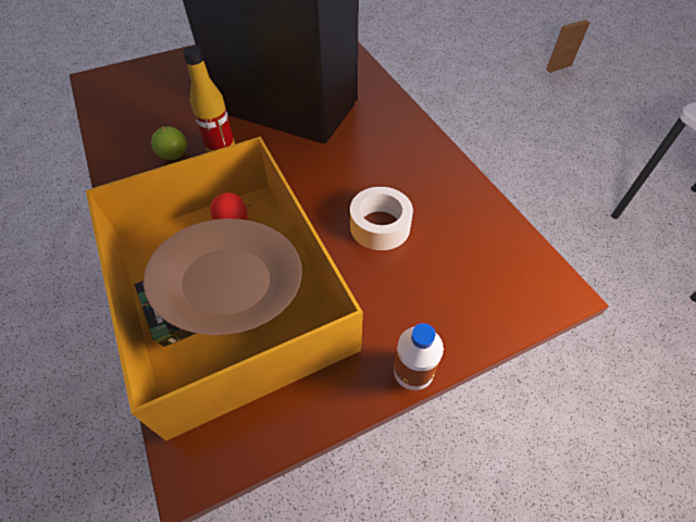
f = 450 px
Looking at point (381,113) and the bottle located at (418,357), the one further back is point (381,113).
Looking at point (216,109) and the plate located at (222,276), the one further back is point (216,109).
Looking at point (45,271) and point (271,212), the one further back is point (45,271).
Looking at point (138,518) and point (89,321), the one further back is point (89,321).
